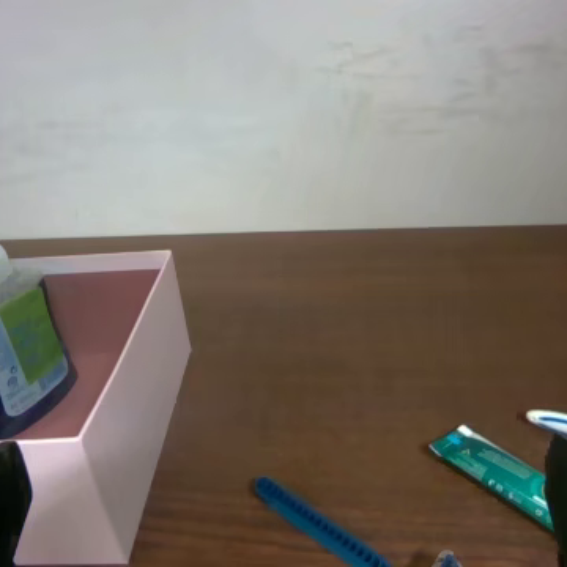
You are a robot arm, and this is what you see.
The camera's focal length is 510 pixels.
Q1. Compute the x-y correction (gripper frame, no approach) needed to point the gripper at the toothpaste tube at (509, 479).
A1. right by 12.8 centimeters; down by 14.2 centimeters

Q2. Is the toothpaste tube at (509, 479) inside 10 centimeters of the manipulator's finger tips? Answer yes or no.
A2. no

